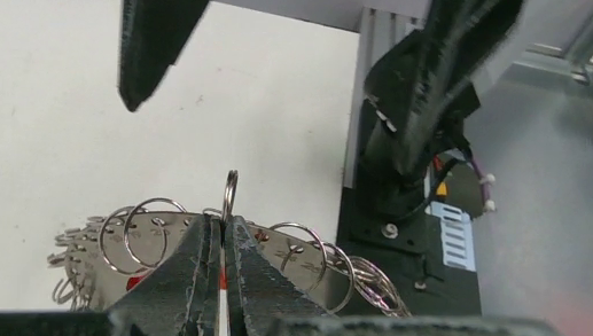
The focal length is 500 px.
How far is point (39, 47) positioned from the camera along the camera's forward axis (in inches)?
21.43

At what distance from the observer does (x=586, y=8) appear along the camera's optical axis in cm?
67.8

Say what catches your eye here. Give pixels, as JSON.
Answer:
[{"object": "split ring", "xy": [231, 193]}]

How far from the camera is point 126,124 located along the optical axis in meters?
0.50

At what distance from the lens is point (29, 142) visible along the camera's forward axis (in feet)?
1.50

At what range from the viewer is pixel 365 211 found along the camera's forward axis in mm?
481

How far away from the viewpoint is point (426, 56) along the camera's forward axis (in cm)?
14.3

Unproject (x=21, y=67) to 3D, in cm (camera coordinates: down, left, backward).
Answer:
(-11.3, 30.8, -51.9)

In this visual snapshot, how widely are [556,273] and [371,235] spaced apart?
176 mm

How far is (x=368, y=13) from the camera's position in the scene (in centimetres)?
71.4

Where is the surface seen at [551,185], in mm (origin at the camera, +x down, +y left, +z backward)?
(18, -267, -567)

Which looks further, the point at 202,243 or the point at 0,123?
the point at 0,123

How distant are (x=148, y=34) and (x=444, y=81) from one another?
0.325 feet

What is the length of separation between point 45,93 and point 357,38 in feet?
1.31

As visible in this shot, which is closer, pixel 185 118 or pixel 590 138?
pixel 185 118

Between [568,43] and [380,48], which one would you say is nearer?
[380,48]

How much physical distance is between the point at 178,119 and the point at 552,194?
0.40 metres

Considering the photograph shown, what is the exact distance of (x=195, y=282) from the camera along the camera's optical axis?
90 mm
